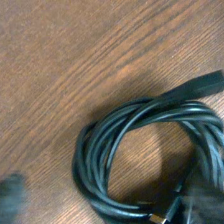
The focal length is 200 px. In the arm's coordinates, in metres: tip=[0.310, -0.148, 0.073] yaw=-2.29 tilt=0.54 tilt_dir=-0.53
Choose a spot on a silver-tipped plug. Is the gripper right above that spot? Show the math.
Silver-tipped plug: pixel (216, 81)
Spot straight below the gripper: (120, 158)
Error right in the picture ≈ 0.069 m
Error up in the picture ≈ 0.061 m
Picture right, in the arm's axes = (cos(yaw), sin(yaw)) = (cos(-2.29), sin(-2.29)) = (-0.659, -0.752)
Picture up, in the arm's axes = (-sin(yaw), cos(yaw)) = (0.752, -0.659)
Move = error right * picture right + error up * picture up = 0.069 * (-0.659, -0.752) + 0.061 * (0.752, -0.659) = (0.000, -0.092) m
Target = tip + move = (0.310, -0.148) + (0.000, -0.092) = (0.310, -0.240) m
Distance to move = sqrt(0.000^2 + (-0.092)^2) = 0.092 m
Lined up (within 0.02 m)? 0.092 >= 0.02, so no
